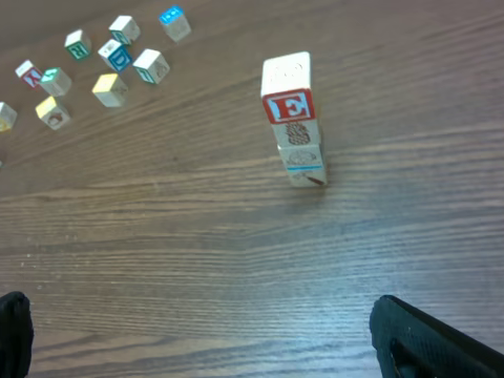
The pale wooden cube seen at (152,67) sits 15 inches from the gripper's fingertips.
